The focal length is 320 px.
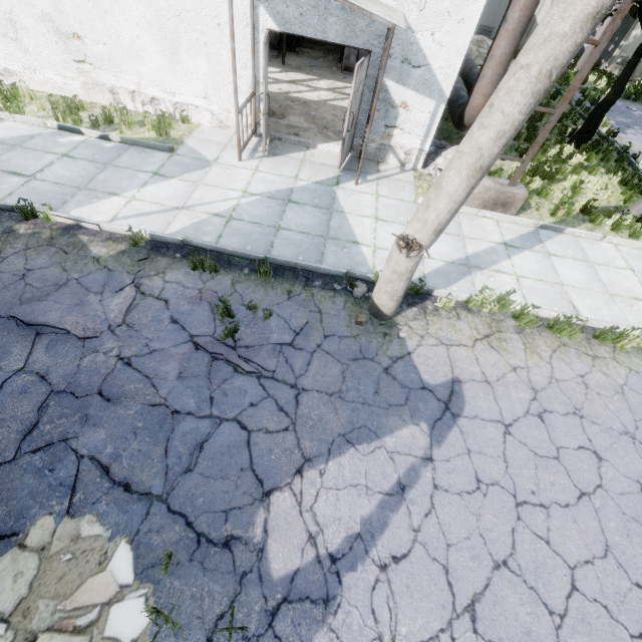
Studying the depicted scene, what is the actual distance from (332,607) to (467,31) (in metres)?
9.95

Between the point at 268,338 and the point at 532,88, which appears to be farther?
the point at 268,338

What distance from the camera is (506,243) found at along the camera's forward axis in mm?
7324

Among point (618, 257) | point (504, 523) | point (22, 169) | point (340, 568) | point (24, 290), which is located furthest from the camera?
point (618, 257)

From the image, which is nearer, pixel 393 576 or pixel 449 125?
pixel 393 576

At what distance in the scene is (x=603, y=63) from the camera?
67.0ft

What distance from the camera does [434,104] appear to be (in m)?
7.75

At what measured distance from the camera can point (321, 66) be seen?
518 inches

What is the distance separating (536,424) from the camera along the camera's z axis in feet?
15.1

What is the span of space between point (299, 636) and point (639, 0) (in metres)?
15.2

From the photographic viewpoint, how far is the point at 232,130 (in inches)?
348

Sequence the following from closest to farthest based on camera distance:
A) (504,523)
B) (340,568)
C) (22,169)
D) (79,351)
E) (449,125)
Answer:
(340,568), (504,523), (79,351), (22,169), (449,125)

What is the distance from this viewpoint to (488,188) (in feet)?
25.1

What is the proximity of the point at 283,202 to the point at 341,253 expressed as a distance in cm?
196

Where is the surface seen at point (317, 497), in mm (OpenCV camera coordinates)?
(-40, 2006, 3658)

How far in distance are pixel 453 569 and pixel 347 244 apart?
529 cm

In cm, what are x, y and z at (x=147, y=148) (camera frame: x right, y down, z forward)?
(-414, -412, 768)

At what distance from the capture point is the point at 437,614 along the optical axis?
3.17 m

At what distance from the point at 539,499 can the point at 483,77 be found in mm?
8875

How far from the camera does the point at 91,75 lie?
8.27 meters

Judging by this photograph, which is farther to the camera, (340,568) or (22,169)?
(22,169)

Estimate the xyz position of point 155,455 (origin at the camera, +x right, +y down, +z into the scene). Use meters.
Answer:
(-1.90, 1.55, 3.69)

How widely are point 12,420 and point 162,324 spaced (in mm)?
1936
